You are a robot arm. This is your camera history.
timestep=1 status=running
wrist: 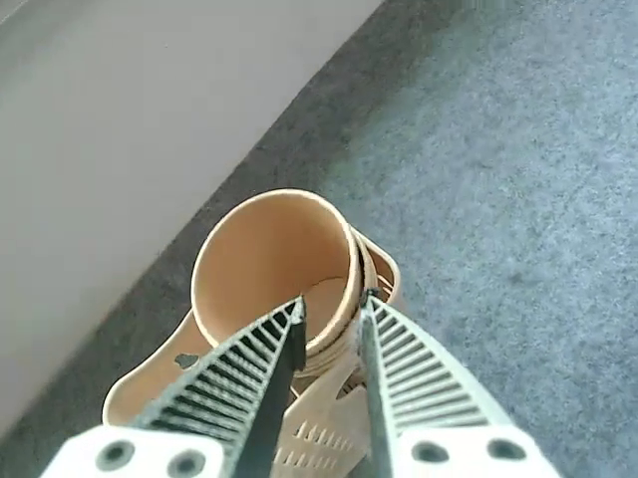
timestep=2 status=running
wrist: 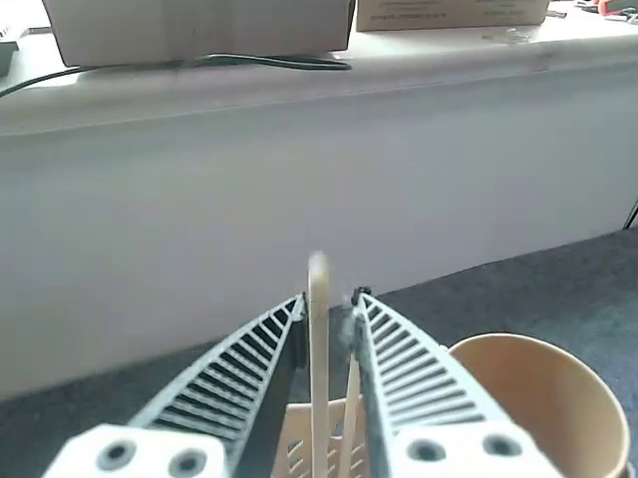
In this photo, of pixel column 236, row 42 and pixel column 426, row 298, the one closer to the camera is pixel column 236, row 42.
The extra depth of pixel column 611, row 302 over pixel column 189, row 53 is 0.221 metres.
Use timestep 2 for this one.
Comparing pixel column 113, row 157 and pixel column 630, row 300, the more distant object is pixel column 630, row 300.
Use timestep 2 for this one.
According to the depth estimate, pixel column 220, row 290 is 0.430 metres from the camera.
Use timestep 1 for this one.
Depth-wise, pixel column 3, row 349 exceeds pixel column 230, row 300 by 0.187 metres.
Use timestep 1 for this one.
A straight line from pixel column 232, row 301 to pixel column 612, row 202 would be 0.302 metres long.
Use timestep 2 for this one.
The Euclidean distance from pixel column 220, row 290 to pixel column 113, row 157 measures 0.158 metres.
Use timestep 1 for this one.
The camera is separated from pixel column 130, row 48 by 0.368 metres.
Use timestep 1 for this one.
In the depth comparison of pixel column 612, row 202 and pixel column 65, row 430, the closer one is pixel column 612, row 202.
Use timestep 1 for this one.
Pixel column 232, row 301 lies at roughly 0.216 metres from the camera.
